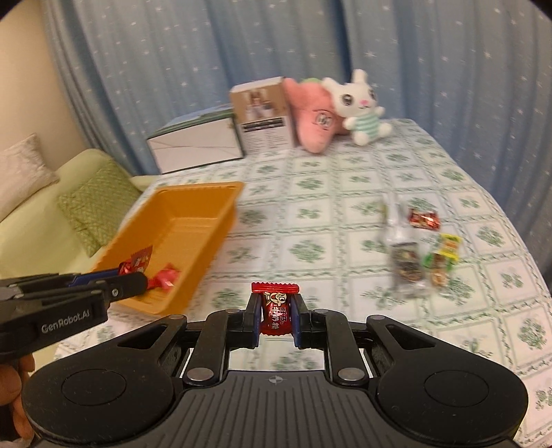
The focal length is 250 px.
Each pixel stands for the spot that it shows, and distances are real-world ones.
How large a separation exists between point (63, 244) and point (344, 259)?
1375mm

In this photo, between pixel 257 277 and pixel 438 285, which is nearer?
pixel 438 285

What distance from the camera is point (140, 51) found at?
815 mm

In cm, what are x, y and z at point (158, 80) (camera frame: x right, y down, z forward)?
(-52.5, -71.0, 91.2)

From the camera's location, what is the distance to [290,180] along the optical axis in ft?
1.704

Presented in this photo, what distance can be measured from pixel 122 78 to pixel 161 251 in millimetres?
1128

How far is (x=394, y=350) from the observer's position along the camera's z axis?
65 mm

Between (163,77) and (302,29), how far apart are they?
647mm

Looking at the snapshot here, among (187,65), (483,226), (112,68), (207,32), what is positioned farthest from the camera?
(112,68)

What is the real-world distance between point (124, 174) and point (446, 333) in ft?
4.928

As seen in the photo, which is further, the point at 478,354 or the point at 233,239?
the point at 233,239

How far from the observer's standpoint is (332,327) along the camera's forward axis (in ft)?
0.272

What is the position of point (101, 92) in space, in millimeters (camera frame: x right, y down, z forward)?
(-976, -824, 1035)

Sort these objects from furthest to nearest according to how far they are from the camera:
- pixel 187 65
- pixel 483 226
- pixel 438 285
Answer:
pixel 187 65
pixel 483 226
pixel 438 285

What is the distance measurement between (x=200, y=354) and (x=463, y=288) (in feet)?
1.081

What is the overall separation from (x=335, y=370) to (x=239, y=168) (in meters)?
0.610

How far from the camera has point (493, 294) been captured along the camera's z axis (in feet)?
0.786

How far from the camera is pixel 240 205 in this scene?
19.57 inches

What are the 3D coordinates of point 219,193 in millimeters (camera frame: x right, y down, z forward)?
(-101, -82, 455)

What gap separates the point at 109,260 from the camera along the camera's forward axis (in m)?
0.383

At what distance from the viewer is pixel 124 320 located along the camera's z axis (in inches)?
13.54

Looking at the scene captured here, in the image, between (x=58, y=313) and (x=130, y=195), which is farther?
(x=130, y=195)

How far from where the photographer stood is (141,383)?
4.9 centimetres
